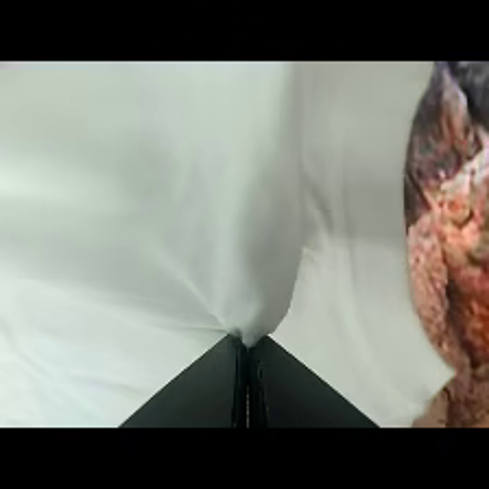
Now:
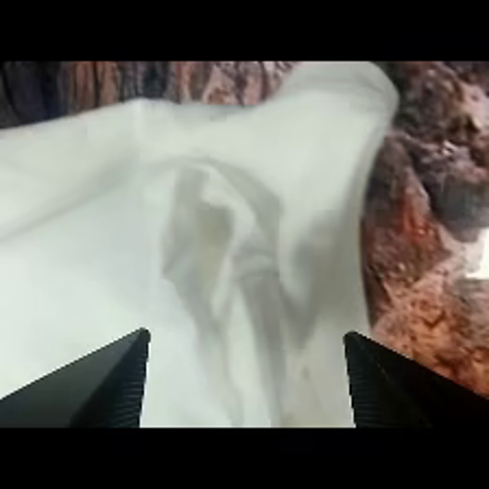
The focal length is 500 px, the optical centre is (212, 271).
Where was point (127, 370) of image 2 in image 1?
on the gripper
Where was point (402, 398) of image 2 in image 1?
on the gripper
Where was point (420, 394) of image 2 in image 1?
on the gripper
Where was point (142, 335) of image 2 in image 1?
on the gripper
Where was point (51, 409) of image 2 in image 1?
on the gripper
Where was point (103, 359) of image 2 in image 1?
on the gripper
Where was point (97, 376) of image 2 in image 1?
on the gripper
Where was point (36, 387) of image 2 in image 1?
on the gripper
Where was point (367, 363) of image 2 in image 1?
on the gripper
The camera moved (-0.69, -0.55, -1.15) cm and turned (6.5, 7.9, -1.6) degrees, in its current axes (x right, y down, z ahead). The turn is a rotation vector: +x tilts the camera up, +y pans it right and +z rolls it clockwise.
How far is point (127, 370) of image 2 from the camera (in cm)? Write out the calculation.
Same point in image 1: it moves with the camera, so can't triangulate
Depth by eye ≈ 14.5 cm
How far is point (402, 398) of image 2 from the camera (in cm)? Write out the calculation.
Same point in image 1: it moves with the camera, so can't triangulate
Depth by eye ≈ 12.7 cm
